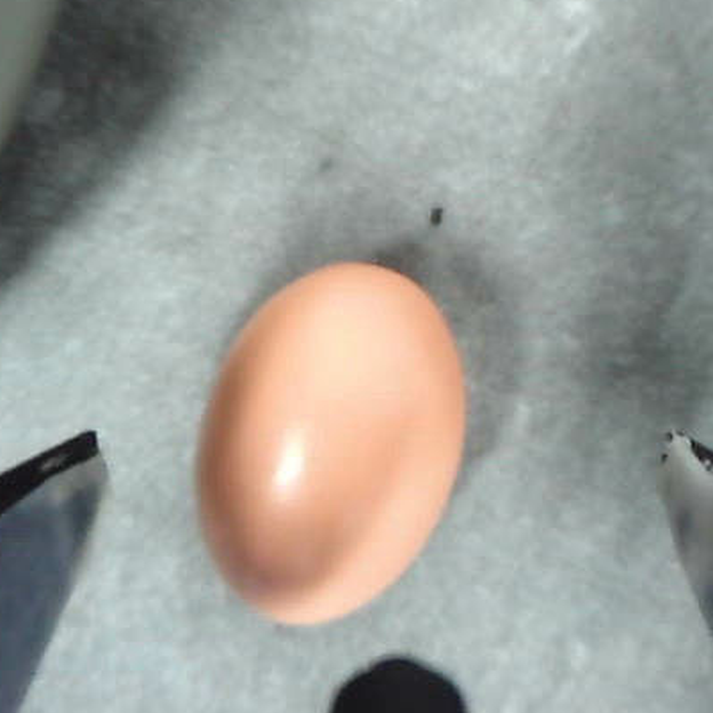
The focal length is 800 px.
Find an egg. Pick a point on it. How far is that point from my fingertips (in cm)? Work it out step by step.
Where the fingertips would meet: at (384, 452), depth ≈ 13.4 cm
Egg: at (333, 424), depth ≈ 12.2 cm
Ahead = object depth − fingertip depth = 12.2 − 13.4 = -1.2 cm
Right of the fingertips ≈ -0.8 cm
Down from the fingertips ≈ -0.7 cm
Straight-line distance = √(ahead² + right² + down²) = √((-1.2)² + (-0.8)² + (-0.7)²) = 1.6 cm
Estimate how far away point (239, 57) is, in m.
0.16
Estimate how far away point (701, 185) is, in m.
0.15
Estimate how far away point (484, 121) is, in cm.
15.8
